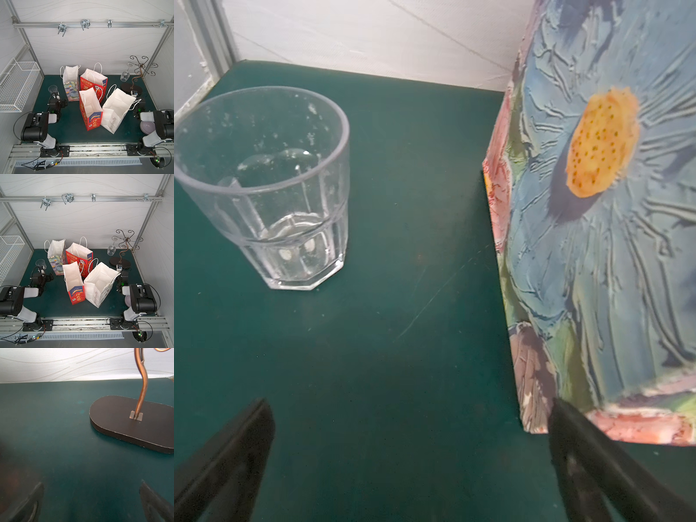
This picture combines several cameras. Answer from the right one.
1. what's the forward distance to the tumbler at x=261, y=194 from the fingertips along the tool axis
2.4 inches.
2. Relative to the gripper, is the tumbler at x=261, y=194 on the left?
Yep.
